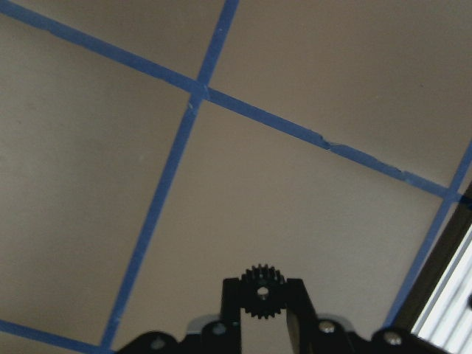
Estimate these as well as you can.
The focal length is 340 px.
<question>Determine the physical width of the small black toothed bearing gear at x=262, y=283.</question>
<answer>0.7 in, roughly.</answer>
